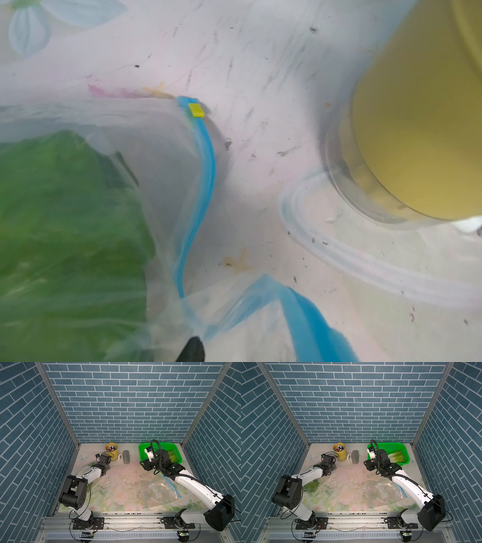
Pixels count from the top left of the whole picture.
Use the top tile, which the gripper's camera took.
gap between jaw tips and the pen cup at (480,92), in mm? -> about 112 millimetres
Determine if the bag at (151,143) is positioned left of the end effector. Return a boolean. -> true
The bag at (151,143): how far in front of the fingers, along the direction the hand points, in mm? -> about 110 millimetres
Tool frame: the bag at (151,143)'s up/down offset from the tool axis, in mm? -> up 40 millimetres
